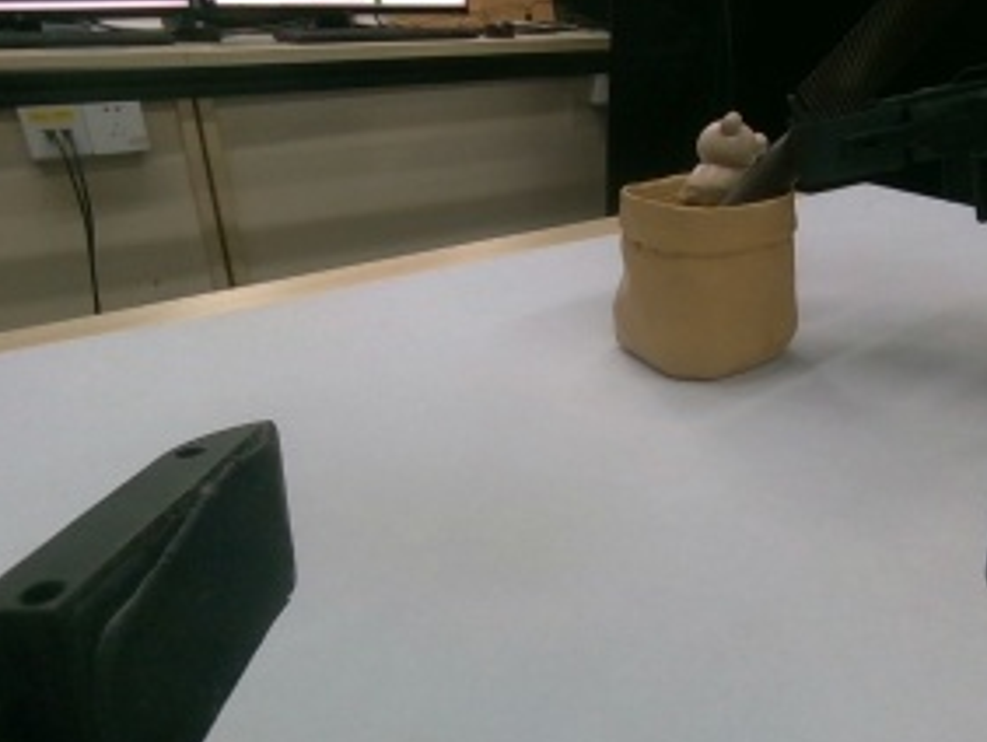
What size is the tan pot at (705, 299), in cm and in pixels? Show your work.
Physical span ≈ 7.3 cm
Opposite edges: (705, 208), (705, 376)
Span in the image = 376 - 208 = 168 px
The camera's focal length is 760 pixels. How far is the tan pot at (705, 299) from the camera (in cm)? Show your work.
Depth = focal length * physical span / span in the image = 760 * 7.3 / 168 = 33.0 cm
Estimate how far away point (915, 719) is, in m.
0.182
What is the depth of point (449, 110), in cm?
153.8
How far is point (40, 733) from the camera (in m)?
0.059
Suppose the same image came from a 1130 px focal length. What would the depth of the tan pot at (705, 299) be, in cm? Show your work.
Depth = focal length * physical span / span in the image = 1130 * 7.3 / 168 = 49.1 cm
